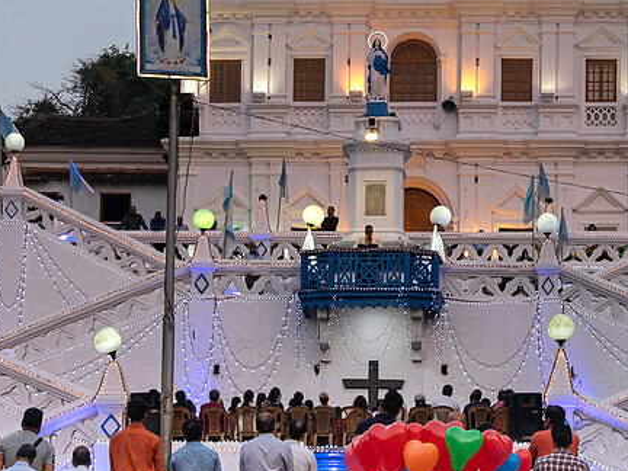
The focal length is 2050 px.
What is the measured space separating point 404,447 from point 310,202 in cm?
2510

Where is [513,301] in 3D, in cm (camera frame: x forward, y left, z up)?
(3128, -304, -101)

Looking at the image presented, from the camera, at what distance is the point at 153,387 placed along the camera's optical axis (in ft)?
101

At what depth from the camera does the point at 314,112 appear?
42.2 metres

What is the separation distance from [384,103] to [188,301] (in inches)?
243

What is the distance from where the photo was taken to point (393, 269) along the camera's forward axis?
1222 inches

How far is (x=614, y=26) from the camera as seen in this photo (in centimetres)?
4180

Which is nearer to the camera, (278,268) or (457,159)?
(278,268)

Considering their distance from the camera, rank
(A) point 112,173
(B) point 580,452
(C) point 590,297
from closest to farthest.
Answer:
(B) point 580,452
(C) point 590,297
(A) point 112,173

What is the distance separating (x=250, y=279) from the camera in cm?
3172

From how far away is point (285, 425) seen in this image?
852 inches

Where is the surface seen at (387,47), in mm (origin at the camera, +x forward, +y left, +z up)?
(41897, -1496, 3847)

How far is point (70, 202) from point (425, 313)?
11299 millimetres

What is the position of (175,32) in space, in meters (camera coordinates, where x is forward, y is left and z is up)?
(19.73, 1.33, 1.94)

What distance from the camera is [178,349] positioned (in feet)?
102

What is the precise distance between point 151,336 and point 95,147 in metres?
16.8

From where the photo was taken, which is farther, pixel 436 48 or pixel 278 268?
pixel 436 48

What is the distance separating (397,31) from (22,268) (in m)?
12.1

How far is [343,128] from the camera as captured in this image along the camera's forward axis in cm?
4183

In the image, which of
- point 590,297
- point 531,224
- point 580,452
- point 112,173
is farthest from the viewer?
point 112,173

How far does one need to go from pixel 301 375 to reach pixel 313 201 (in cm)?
1110

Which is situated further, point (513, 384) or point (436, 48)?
point (436, 48)

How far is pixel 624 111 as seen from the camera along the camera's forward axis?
41394mm
